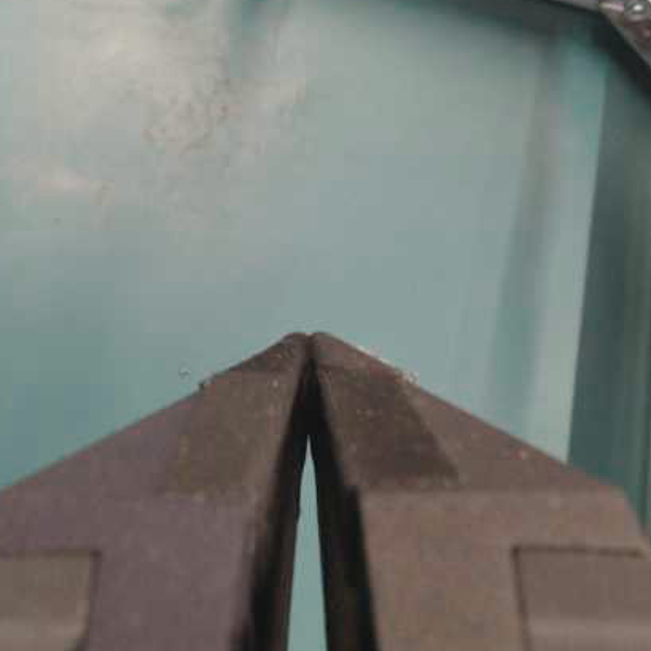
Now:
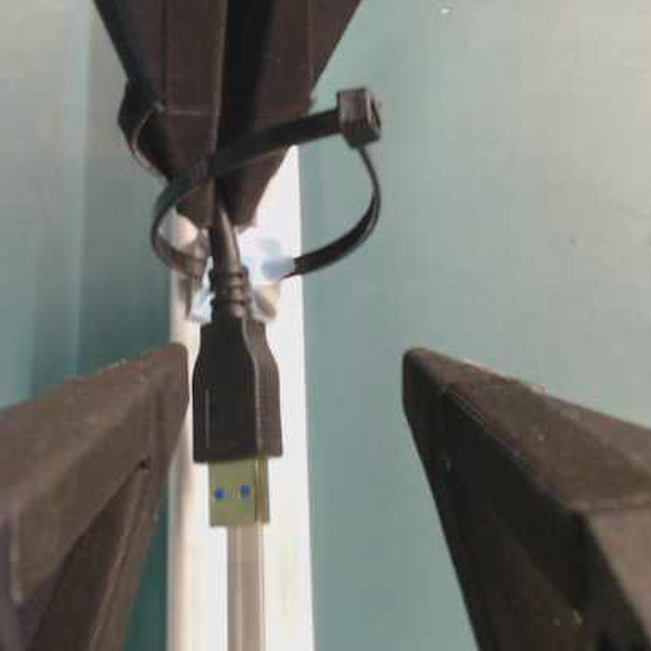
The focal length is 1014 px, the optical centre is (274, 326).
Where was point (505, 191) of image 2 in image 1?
out of view
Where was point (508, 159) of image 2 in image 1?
out of view
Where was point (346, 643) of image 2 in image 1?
out of view
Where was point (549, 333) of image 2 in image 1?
out of view
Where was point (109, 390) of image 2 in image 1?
on the gripper
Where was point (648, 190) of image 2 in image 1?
out of view
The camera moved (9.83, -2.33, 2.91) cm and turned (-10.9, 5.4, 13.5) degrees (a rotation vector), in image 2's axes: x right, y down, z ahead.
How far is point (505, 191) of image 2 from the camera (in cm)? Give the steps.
Match in image 1: out of view, so can't triangulate
Depth ≈ 27.1 cm
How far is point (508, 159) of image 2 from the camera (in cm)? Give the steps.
Match in image 1: out of view, so can't triangulate
Depth ≈ 27.5 cm
